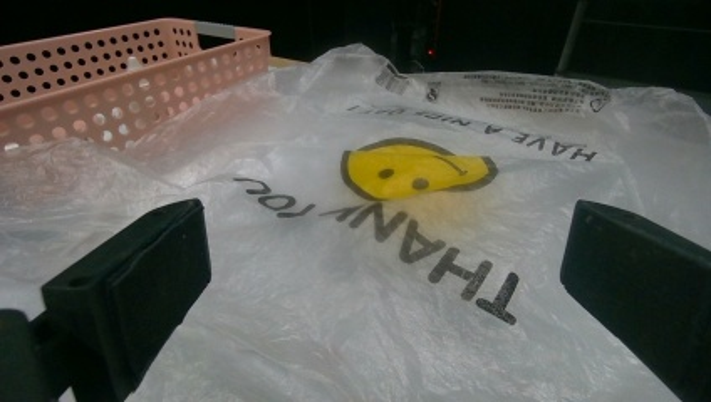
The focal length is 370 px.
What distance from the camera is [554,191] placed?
24.0 centimetres

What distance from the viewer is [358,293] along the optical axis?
0.667ft

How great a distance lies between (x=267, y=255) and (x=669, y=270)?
0.659 ft

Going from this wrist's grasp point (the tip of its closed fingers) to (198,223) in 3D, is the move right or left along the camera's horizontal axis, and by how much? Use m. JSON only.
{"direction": "left", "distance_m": 0.044}

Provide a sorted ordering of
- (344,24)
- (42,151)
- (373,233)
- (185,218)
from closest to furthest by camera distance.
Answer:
1. (185,218)
2. (373,233)
3. (42,151)
4. (344,24)

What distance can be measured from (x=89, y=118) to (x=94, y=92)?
0.020 m

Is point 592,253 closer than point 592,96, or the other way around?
point 592,253

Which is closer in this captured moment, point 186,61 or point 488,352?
point 488,352

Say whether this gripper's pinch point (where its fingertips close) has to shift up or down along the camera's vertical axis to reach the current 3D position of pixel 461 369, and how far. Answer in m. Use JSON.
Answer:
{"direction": "down", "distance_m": 0.070}

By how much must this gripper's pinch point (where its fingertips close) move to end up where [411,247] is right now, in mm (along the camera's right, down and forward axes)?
(25, 21, 108)

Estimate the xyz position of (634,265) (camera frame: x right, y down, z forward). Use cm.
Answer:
(5.8, 1.4, 7.5)

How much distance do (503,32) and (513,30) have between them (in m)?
0.052

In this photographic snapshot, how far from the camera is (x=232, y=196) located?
0.963ft

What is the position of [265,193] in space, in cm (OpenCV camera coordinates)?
(-7.2, -0.6, 29.4)

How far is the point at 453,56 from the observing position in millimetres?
1901

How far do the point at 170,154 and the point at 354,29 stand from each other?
160.9 cm

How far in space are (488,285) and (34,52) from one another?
516 millimetres

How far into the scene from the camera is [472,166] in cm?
26.7

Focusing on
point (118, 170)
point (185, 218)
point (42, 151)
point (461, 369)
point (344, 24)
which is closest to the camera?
point (185, 218)

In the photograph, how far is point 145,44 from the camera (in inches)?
19.41

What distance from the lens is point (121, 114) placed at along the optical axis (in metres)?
0.308

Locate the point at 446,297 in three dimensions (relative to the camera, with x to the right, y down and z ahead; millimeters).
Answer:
(50, 52, 197)

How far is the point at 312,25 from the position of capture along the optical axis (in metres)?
1.627

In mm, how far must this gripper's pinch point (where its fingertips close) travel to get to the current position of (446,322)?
99

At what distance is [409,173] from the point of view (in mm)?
270

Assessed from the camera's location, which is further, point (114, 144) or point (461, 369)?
point (114, 144)

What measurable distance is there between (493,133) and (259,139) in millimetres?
223
